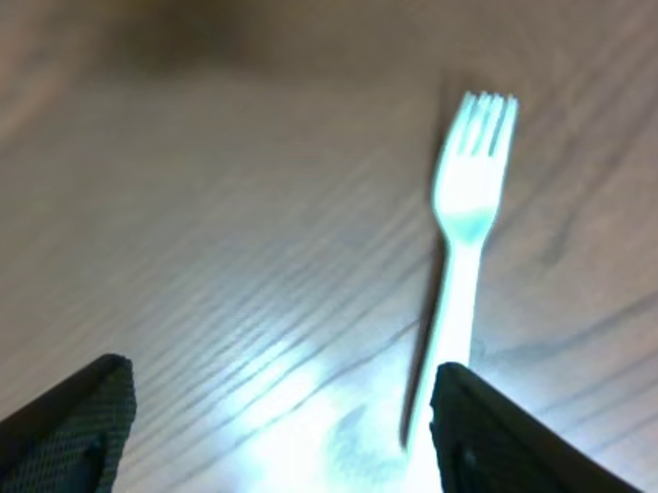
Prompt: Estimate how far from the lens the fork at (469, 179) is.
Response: The distance from the camera to the fork at (469, 179) is 0.196 meters.

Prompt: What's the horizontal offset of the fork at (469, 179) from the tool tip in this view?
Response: With respect to the gripper tips, the lateral displacement of the fork at (469, 179) is 0.075 meters to the right.

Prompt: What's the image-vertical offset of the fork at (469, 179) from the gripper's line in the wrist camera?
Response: Seen from the wrist camera, the fork at (469, 179) sits off the gripper axis vertically, at 0.003 meters up.

